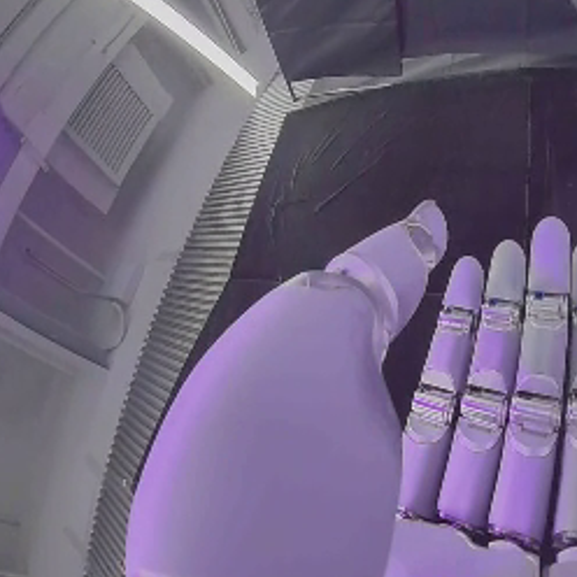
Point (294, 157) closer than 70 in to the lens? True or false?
true
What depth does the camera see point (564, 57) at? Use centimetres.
71.5
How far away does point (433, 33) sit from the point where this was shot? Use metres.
0.969
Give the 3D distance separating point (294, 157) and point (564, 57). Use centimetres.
110.9
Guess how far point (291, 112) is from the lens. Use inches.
61.4
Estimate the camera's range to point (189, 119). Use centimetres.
228.5
